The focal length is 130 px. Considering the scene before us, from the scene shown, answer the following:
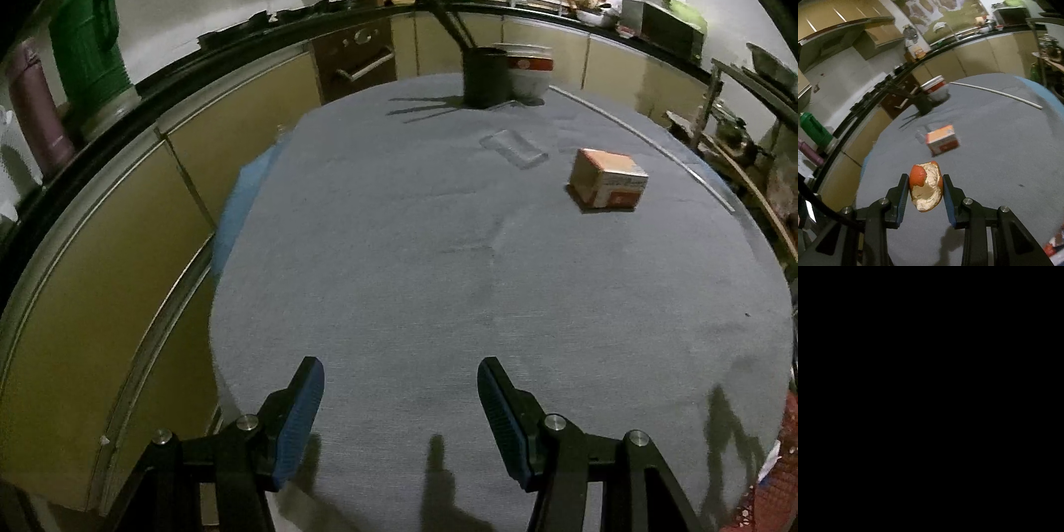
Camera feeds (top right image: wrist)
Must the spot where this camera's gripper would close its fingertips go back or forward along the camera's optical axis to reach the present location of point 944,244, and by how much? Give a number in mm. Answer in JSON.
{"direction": "forward", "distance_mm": 45}

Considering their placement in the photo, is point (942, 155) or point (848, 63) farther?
point (848, 63)

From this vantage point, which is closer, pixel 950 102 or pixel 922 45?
pixel 950 102

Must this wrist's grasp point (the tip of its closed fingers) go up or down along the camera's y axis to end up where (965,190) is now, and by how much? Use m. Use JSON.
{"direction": "down", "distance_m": 0.073}

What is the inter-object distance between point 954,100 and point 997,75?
10.74 inches

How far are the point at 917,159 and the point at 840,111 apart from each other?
3.752ft

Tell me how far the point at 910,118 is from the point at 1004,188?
550 millimetres

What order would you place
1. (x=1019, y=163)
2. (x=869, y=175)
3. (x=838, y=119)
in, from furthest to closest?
(x=838, y=119)
(x=869, y=175)
(x=1019, y=163)

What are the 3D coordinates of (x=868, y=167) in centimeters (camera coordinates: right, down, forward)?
(-29.3, 15.5, 52.0)

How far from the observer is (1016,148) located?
0.24 metres

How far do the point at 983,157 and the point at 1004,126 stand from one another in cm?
11.0

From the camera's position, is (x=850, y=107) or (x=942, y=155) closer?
(x=942, y=155)

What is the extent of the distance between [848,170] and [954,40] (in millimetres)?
2004

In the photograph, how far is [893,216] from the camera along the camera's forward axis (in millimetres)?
64

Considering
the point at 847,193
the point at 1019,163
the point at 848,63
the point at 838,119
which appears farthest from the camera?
the point at 848,63

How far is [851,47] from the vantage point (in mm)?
1133

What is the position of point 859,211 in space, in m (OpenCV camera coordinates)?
(-0.048, 0.052, 0.062)

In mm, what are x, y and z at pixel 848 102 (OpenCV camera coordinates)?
(-887, -355, 1123)

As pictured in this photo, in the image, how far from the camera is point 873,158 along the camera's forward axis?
1.812 ft

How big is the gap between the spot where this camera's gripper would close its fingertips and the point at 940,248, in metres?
0.18

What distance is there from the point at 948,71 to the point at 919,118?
112.7cm

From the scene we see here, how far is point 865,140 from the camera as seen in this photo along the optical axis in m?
0.70

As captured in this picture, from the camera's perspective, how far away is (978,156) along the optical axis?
0.934 ft

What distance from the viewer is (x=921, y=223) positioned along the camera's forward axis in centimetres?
22.7

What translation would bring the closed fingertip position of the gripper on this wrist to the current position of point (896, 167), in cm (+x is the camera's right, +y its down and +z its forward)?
(-11.4, 7.2, 29.0)

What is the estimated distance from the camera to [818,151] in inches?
22.79

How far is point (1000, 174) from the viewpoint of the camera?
0.22m
